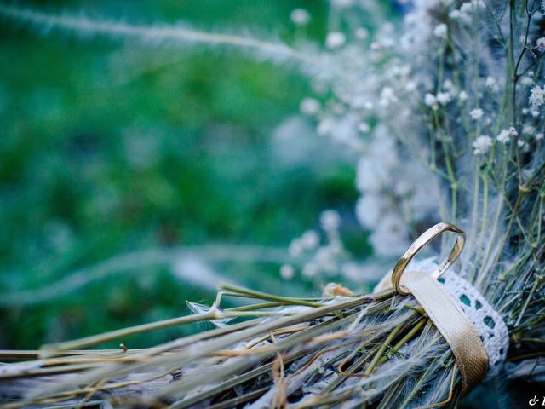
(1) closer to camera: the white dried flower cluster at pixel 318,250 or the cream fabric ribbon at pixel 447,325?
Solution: The cream fabric ribbon.
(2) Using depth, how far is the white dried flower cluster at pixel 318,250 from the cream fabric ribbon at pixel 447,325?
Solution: 11.9cm.
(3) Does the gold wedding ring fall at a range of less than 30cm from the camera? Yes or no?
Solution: Yes.
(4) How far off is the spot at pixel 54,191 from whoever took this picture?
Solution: 35.3cm.
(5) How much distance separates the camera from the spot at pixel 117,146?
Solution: 37.6cm.
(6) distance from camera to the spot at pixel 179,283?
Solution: 29.6cm.
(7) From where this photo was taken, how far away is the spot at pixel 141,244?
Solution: 33.1cm.
